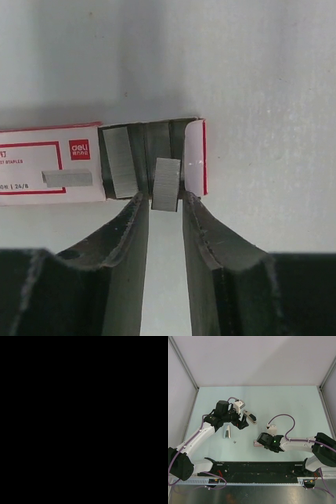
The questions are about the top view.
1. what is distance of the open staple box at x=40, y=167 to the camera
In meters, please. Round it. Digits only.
0.16
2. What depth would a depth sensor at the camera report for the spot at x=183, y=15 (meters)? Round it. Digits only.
0.14
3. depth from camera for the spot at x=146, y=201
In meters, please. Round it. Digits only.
0.13
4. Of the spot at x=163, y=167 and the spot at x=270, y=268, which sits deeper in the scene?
spot at x=163, y=167
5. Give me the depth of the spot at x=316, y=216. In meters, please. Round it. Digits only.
0.16
